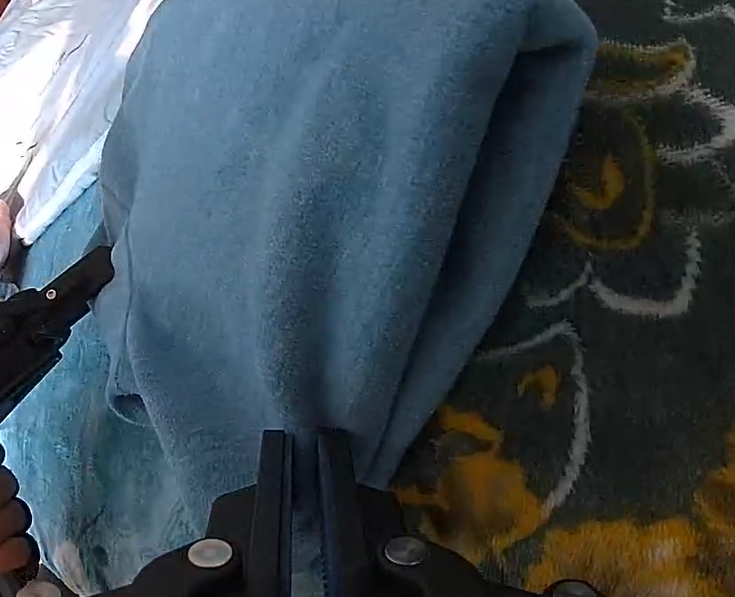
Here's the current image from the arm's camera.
the point at (10, 0) distance from viewpoint	1.020 m
the point at (418, 200) depth value	0.107 m
which nearer the point at (333, 355) or the point at (709, 238)	The point at (709, 238)
the point at (390, 119) distance from lens	0.112 m
distance the point at (333, 355) to the point at (10, 0)	1.478 m
distance from camera to the point at (44, 405)	0.357 m
